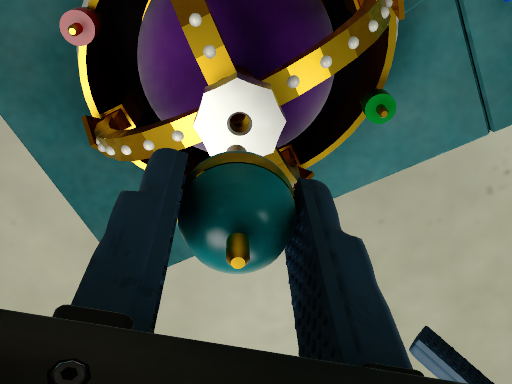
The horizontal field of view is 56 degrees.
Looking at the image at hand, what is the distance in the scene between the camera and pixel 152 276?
9.3 cm

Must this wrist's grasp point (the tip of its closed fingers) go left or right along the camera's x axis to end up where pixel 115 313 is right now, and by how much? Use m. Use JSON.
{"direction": "left", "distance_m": 0.017}

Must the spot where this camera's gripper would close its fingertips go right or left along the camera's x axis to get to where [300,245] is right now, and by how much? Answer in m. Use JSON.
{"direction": "right", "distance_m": 0.018}

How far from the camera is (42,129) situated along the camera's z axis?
1.169 feet

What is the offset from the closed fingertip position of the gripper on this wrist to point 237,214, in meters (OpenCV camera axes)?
(0.001, 0.006, -0.028)

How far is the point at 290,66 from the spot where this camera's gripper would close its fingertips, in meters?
0.082

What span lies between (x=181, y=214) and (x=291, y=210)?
0.030m

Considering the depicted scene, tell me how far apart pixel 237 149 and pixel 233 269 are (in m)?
0.052

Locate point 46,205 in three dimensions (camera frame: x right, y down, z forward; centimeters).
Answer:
(-57.6, 3.7, 132.6)

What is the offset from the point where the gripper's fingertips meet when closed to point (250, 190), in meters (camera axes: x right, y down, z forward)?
(0.005, 0.000, -0.028)

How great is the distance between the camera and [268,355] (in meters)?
0.066

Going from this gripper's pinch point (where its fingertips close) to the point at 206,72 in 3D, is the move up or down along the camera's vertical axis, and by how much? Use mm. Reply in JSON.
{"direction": "up", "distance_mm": 53}

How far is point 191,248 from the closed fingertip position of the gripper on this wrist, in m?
0.028

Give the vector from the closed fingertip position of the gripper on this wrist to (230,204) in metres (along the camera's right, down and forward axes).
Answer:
(-0.001, 0.003, -0.028)

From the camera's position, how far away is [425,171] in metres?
1.310

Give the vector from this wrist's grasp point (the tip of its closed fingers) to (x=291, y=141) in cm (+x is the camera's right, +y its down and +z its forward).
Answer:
(3.0, -3.5, 18.0)

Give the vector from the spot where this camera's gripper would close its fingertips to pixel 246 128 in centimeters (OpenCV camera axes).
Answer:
(0.2, -2.8, 5.9)

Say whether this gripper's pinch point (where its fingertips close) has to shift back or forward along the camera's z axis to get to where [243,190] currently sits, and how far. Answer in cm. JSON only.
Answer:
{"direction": "back", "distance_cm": 2.8}

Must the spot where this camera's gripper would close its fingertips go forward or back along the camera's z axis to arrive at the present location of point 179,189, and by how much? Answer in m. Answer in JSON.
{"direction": "back", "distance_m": 0.028}

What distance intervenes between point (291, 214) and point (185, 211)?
29mm
